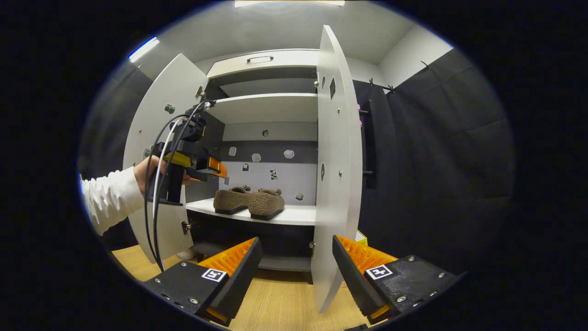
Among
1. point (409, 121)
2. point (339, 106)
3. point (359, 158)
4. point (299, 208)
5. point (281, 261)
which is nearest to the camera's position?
point (359, 158)

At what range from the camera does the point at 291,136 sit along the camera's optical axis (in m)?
0.728

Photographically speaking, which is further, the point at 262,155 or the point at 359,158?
the point at 262,155

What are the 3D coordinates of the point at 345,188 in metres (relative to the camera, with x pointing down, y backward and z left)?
(0.025, -0.158, -0.057)

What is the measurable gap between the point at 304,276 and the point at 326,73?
72.4 centimetres

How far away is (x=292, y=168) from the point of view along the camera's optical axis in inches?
28.24

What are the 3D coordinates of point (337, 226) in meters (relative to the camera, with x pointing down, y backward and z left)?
(0.084, -0.168, -0.055)

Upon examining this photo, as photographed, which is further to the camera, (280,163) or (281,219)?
(280,163)

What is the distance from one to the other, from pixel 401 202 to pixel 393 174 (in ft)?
0.747

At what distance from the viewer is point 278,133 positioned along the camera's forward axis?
730 mm

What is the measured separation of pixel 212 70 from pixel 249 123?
396 millimetres

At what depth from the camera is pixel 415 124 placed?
0.686 metres

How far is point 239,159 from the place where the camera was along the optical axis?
72.4cm

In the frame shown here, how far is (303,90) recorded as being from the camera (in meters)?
0.627

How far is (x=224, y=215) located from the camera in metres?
0.408

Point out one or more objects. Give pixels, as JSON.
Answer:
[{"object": "floor", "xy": [280, 299]}, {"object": "white sleeve", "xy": [108, 197]}]

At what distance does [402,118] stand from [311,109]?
75.1 cm

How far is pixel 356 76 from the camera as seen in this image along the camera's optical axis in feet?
4.590
